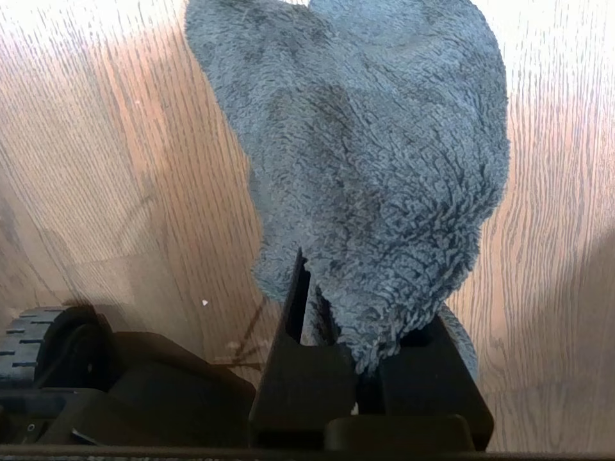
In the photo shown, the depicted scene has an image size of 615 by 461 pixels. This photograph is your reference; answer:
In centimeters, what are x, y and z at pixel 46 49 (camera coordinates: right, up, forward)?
(-25.9, 17.9, 40.5)

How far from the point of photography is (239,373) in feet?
1.866

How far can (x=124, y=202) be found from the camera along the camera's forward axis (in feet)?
1.541

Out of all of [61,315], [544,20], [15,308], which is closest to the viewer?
[544,20]

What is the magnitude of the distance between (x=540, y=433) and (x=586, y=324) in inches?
7.86

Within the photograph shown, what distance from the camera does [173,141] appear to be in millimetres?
441

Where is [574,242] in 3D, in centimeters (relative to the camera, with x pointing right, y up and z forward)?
(31.8, -1.4, 48.6)

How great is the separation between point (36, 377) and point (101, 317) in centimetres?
12.9

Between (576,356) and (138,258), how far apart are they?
593mm

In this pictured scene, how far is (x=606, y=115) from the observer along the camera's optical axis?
0.424 m

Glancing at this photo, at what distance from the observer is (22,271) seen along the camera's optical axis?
0.511 meters

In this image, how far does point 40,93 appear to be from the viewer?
16.61 inches

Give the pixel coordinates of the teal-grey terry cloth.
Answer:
(364, 159)

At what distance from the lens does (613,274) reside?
50.3 cm

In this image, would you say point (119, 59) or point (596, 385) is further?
point (596, 385)

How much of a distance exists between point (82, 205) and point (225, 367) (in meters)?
0.277

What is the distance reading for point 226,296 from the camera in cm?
52.0

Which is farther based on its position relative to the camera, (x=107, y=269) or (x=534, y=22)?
(x=107, y=269)
